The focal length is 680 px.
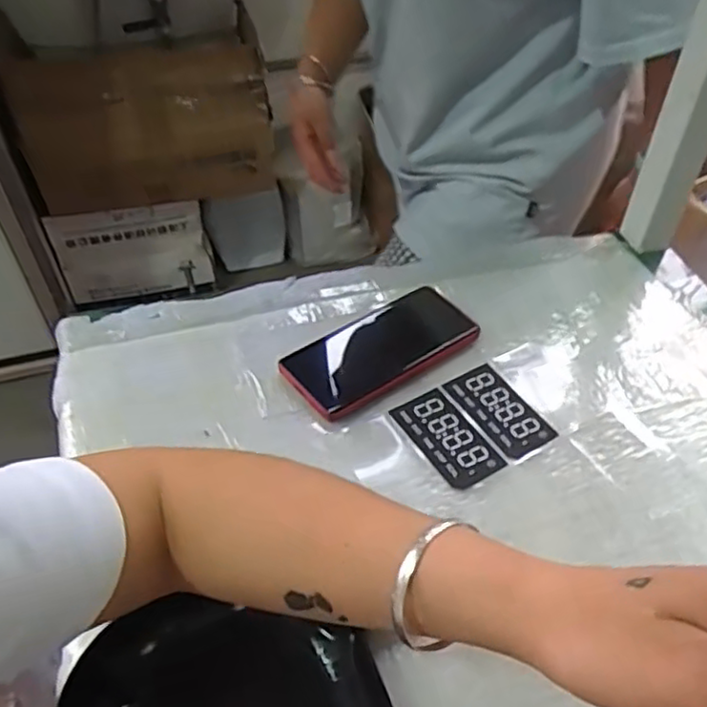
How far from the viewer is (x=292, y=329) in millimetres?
596

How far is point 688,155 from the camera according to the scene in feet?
2.13

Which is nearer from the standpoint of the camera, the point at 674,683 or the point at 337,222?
the point at 674,683

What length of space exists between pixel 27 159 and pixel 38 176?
0.116 feet

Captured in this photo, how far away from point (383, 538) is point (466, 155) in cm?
68.5

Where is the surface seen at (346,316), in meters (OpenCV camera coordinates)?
(-0.004, -0.032, 0.612)

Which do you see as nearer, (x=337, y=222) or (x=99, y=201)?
(x=99, y=201)

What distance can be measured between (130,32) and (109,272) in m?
0.53

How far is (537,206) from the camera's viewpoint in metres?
0.87

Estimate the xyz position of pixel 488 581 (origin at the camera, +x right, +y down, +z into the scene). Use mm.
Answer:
(50, 84, 241)

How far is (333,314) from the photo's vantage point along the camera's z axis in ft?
2.03

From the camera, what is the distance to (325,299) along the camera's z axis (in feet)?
2.07

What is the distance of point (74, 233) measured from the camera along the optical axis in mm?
1622

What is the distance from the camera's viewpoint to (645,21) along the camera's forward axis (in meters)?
0.73

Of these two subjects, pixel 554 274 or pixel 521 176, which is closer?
pixel 554 274

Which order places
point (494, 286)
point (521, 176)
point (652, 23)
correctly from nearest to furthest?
point (494, 286), point (652, 23), point (521, 176)

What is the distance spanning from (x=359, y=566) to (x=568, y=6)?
71.8 centimetres

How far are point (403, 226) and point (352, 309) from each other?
16.37 inches

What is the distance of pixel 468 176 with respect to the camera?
87.9 centimetres

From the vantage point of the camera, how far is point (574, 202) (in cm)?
87.5

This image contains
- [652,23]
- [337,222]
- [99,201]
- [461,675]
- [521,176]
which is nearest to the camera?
[461,675]

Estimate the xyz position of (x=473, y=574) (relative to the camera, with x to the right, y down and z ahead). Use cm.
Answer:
(4.5, 8.3, 24.5)

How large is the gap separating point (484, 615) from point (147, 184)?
1.50 meters
